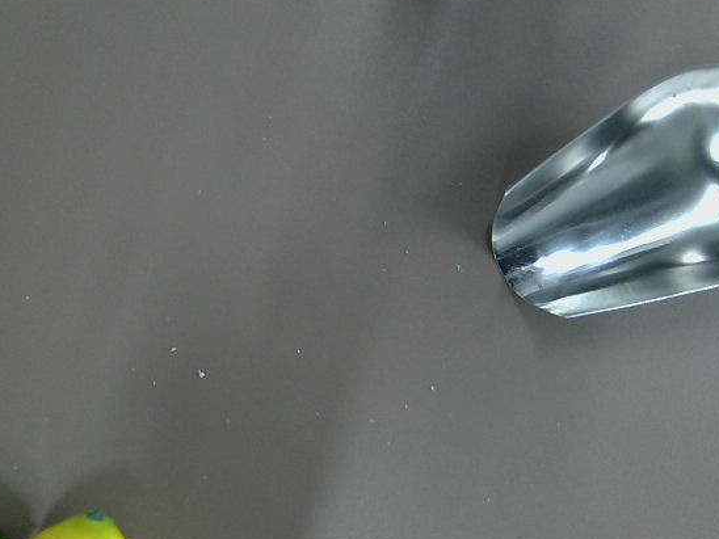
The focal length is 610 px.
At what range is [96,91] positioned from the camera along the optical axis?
321 millimetres

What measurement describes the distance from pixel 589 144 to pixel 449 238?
0.082 meters

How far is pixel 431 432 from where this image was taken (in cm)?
31.0

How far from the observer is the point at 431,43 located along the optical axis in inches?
12.72

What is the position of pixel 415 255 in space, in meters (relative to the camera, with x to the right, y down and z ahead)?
(0.029, -0.007, 0.316)

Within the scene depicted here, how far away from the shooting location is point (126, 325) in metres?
0.314

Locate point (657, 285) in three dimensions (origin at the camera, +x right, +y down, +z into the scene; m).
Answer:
(0.146, 0.008, 0.302)

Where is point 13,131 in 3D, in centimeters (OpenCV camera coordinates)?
(-18.6, -7.4, 32.0)

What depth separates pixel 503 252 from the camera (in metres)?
0.312

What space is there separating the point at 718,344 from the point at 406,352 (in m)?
0.158

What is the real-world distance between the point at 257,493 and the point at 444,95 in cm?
22.8

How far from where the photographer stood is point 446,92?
1.055 ft

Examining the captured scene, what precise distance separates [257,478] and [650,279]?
0.219m

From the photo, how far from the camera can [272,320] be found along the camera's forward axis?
31.4cm

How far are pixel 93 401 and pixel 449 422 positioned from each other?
0.184 m

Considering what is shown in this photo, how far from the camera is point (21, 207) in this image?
317 mm

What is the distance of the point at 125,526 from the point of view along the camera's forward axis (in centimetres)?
30.7

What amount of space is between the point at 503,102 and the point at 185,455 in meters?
0.247
